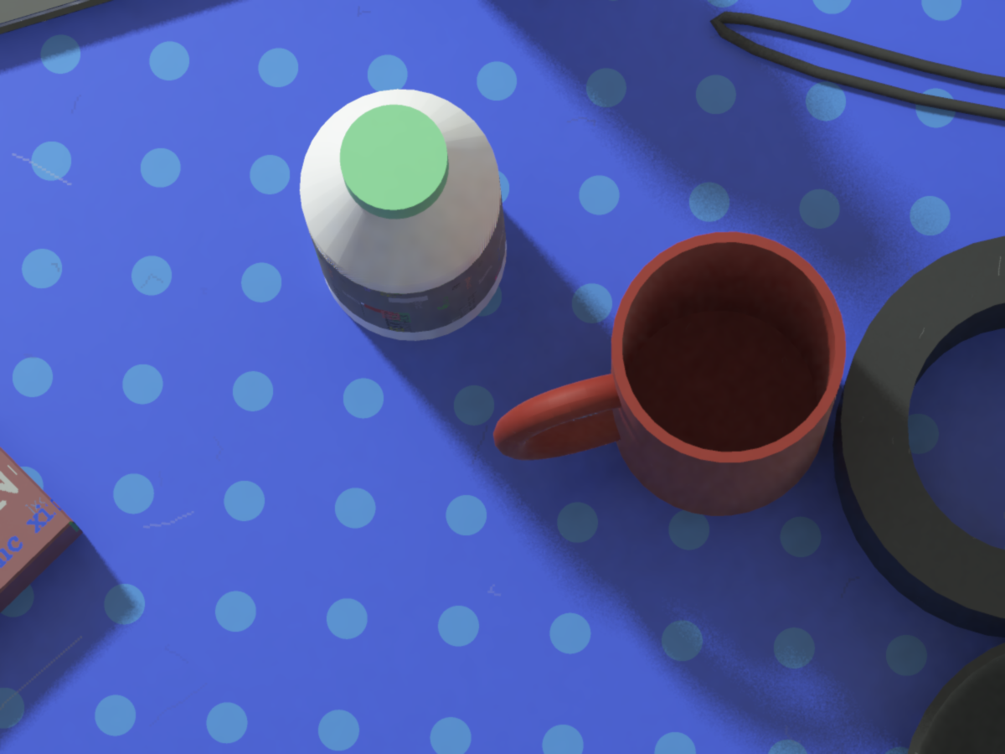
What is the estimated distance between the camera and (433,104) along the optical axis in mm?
1272

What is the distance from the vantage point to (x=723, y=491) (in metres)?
1.30

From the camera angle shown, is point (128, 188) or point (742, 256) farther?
point (128, 188)

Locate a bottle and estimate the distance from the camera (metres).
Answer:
(405, 214), 1.240 metres

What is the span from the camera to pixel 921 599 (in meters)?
1.33

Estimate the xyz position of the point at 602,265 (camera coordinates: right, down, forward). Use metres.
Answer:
(0.031, -0.034, 1.363)

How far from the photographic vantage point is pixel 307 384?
4.459ft

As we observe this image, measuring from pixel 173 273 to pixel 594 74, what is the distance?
0.14 meters

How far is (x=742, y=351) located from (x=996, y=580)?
0.11 meters

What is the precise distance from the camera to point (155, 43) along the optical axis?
1.38m

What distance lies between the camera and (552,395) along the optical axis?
126.1cm

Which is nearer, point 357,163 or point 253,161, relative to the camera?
point 357,163

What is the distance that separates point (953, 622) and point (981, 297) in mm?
101

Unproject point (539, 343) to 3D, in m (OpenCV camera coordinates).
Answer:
(0.011, -0.010, 1.359)

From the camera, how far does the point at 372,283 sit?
127.4cm

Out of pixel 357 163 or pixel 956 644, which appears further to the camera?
pixel 956 644

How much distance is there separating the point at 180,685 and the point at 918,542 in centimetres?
22.8

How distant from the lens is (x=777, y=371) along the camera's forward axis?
4.437ft
